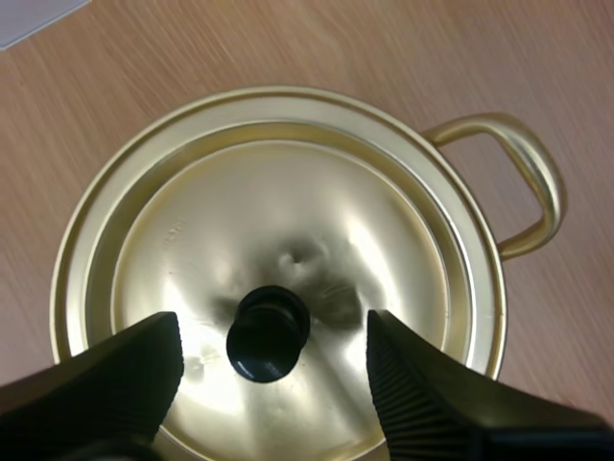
**Question:** In the actual world, the round gold handle at (544,178) is how far from the little black knob at (267,333), in cm?
**Answer:** About 9.7 cm

**Question:** Which is nearer to us in this shot, the shiny gold lid at (288,221) or the little black knob at (267,333)?
**Answer:** The little black knob

**Question:** farther from camera: pixel (289,199) or the round gold handle at (544,178)?
**Answer:** Pixel (289,199)

**Question:** camera to pixel (89,102) distance pls
(Unit: cm)
**Answer:** About 20.7 cm

**Question:** how far away is pixel (451,222) from the camera in this shot
(Unit: cm)
**Answer:** About 13.7 cm

**Question:** Is pixel (495,180) at less than 49 cm from the camera?
**Answer:** Yes

